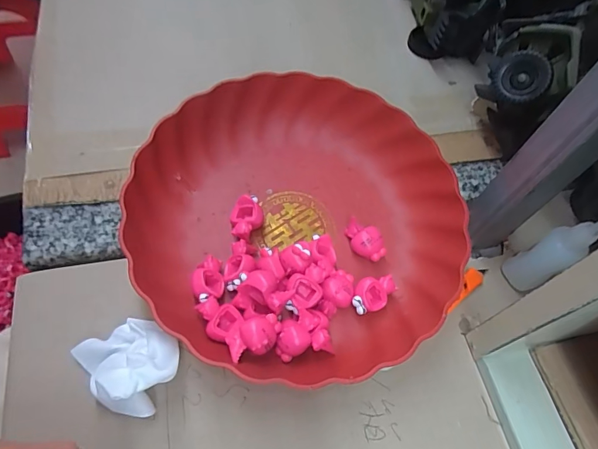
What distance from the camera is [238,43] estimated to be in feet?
2.537

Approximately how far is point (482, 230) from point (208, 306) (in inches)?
8.93

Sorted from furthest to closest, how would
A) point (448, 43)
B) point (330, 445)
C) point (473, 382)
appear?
point (448, 43) > point (473, 382) > point (330, 445)

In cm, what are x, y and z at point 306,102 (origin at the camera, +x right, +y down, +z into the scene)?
(0.6, -10.9, 37.8)

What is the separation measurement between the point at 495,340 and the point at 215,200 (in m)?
0.235

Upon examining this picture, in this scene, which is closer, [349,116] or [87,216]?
[87,216]

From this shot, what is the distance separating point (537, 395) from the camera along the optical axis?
0.298 metres

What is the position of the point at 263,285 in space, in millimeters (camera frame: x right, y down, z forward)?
(-24, 41, 287)

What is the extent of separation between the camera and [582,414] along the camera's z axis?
0.294 metres

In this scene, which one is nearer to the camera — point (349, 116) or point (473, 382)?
point (473, 382)

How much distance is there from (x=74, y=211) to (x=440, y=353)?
306 mm

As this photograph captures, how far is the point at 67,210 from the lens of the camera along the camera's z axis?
33.7 cm

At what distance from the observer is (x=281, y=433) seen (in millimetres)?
282

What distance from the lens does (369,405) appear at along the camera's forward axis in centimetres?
29.7

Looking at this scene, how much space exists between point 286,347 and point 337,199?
14.1 cm

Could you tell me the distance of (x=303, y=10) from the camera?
2.291ft

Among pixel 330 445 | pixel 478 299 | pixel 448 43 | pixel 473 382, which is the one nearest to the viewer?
pixel 330 445

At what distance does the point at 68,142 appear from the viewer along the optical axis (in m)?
0.360

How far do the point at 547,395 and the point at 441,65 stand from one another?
1.148ft

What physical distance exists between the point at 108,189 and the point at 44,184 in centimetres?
4.9

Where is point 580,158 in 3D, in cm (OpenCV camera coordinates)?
(17.7, -4.1, 26.7)

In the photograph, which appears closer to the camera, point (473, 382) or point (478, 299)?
point (473, 382)

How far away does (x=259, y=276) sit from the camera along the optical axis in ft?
0.950
